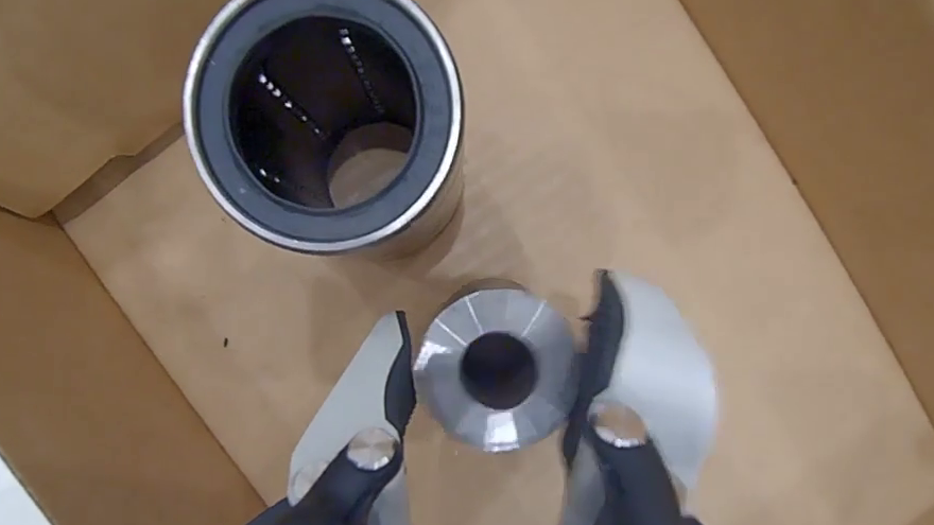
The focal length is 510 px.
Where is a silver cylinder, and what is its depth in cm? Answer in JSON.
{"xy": [323, 92], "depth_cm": 11.8}
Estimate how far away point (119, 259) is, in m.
0.159
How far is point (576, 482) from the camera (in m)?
0.090
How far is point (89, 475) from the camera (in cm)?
11.5
